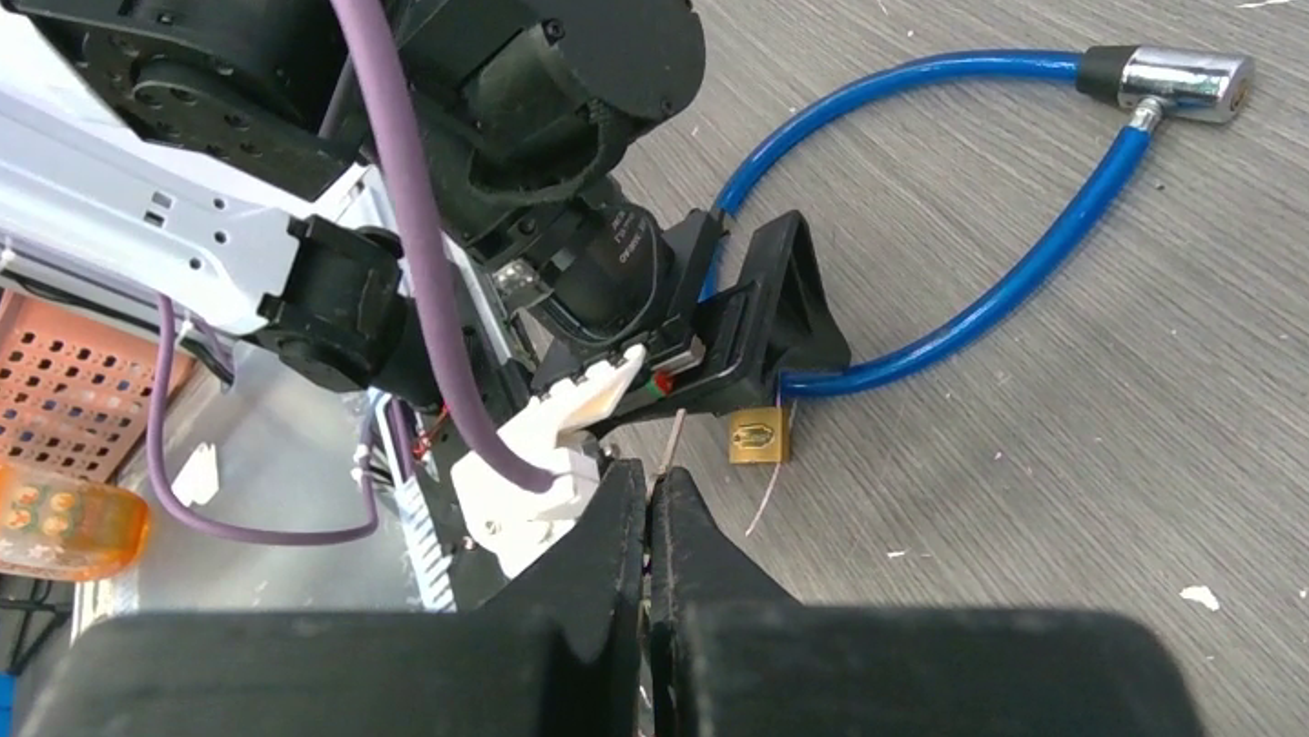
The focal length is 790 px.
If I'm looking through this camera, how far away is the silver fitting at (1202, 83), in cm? Maybe 30 cm.
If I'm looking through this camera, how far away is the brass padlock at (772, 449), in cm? Maybe 37 cm.
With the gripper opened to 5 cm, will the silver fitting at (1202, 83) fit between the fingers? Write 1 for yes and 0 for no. 1
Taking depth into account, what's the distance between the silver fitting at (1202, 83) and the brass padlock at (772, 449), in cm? Roughly 22 cm.
